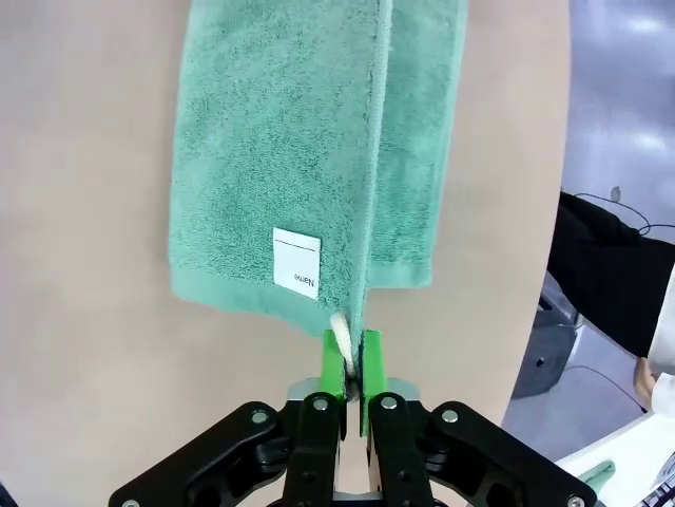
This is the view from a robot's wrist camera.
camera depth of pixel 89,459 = 273 mm
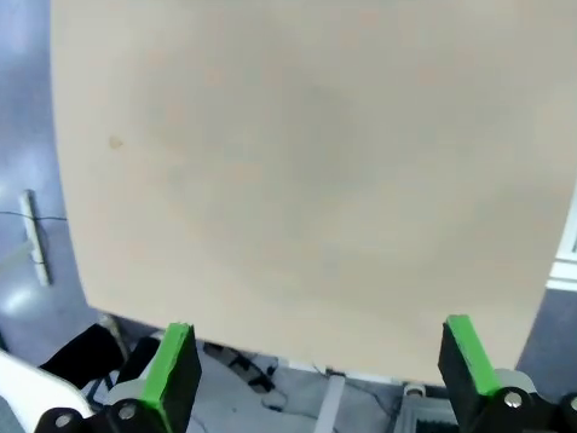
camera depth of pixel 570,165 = 352 mm
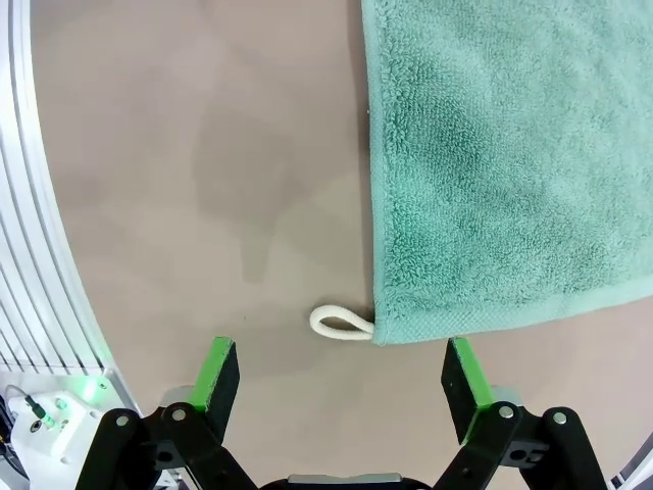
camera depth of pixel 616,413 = 272 mm
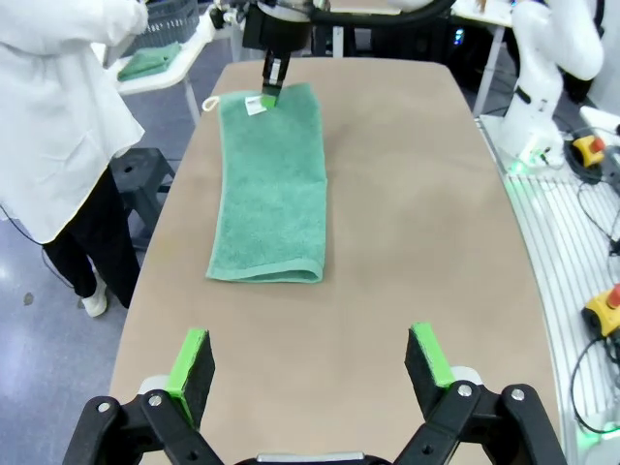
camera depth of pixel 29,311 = 1431 mm
